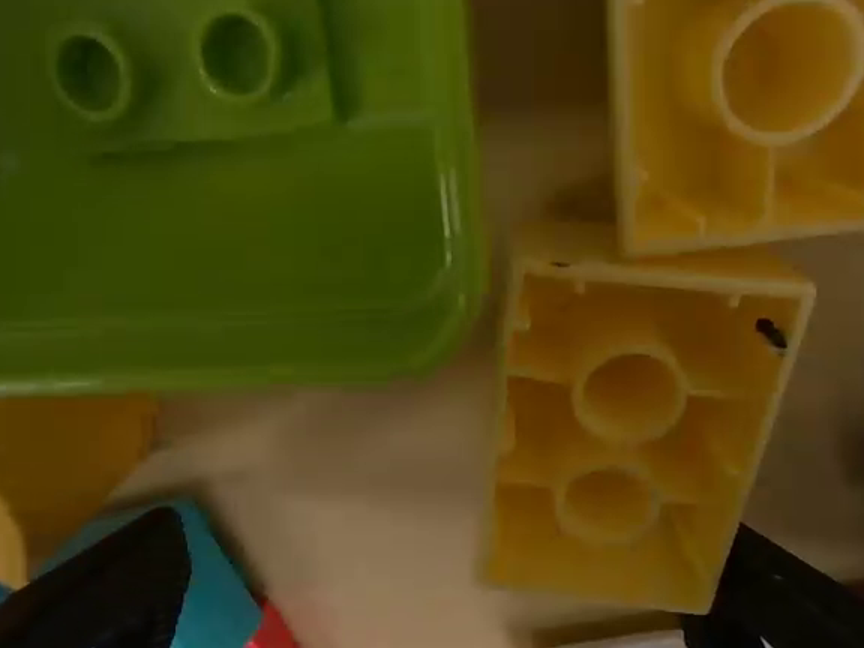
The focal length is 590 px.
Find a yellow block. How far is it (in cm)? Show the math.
Position in the image: (632, 425)
Endpoints: (505, 398), (767, 440)
Apparent size = √((767 - 505)² + (440 - 398)²) = 265 px
Physical size ≈ 3.0 cm
Distance from the camera = focal length · physical size / apparent size = 590 · 3.0 / 265 = 6.7 cm
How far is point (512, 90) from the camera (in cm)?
7.7
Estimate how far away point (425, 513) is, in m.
0.11
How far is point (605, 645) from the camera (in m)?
0.11
